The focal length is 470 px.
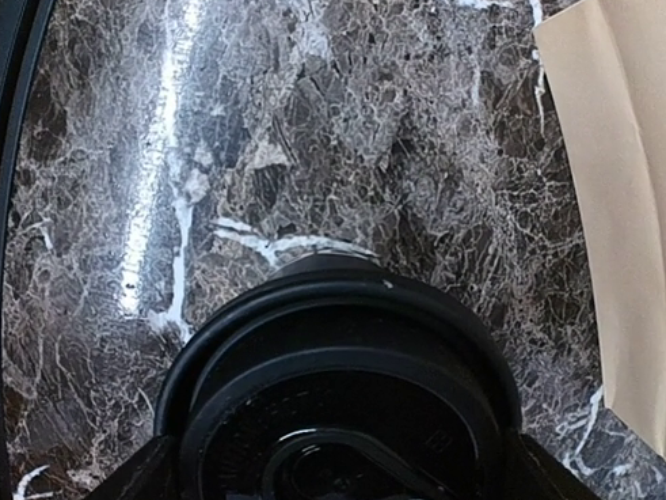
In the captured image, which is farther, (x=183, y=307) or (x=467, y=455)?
(x=183, y=307)

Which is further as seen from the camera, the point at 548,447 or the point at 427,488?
the point at 548,447

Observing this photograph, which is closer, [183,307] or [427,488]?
[427,488]

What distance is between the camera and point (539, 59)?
18.9 centimetres

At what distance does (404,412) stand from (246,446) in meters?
0.031

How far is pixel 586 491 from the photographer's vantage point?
0.066 m

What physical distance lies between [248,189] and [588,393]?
20.9cm

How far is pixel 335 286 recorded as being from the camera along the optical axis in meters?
0.092

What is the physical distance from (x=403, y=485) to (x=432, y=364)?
29 mm

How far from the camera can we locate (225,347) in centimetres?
9.2

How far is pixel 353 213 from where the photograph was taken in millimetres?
201

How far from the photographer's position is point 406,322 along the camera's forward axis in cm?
9.1

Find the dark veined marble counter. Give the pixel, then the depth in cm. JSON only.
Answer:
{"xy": [168, 120], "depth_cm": 19.0}

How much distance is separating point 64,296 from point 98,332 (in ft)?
0.081

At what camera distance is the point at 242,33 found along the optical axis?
0.184 m

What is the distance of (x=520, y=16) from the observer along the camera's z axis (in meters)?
0.185

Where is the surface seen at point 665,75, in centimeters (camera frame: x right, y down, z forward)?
(10.7, -5.5, 11.6)

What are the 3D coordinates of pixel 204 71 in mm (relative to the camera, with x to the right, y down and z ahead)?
(-56, -77, 187)
